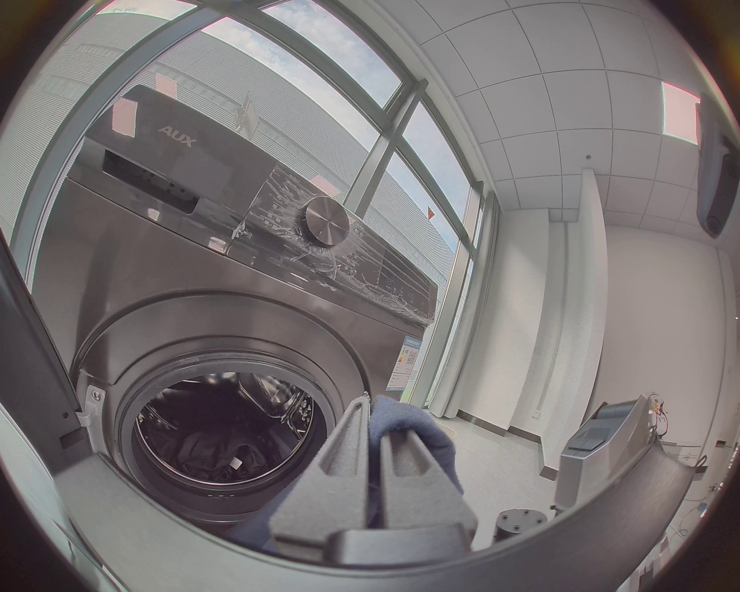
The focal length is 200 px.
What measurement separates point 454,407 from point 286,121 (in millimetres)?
2768

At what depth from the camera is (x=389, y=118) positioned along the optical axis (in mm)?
1174

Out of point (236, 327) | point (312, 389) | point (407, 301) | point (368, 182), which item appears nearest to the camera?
point (236, 327)

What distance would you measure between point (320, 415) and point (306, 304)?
0.18 metres

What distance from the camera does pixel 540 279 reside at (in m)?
1.91

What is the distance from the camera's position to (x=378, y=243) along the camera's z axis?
0.946ft

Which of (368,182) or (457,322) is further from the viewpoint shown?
(457,322)

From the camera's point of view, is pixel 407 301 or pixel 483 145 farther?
pixel 483 145

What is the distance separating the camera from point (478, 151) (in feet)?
5.61

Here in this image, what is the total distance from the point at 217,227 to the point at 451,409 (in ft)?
7.89

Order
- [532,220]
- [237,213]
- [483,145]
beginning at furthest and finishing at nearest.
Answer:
1. [532,220]
2. [483,145]
3. [237,213]

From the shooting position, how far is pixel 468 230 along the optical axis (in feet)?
7.08

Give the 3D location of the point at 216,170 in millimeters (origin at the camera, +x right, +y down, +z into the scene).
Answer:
(-141, -115, 136)

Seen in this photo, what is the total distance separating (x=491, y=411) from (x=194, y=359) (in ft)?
8.43

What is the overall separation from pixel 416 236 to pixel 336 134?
0.95 meters

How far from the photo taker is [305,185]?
204 mm

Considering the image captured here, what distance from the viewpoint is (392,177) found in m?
1.28

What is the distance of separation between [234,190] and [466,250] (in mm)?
2337

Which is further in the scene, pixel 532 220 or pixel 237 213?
pixel 532 220

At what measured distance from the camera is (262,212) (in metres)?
0.17

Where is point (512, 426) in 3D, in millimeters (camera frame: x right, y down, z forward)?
(1655, 1521, 1746)

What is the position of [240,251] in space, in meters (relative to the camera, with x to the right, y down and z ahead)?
(-0.124, -0.042, 0.169)

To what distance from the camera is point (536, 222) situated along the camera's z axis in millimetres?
2067
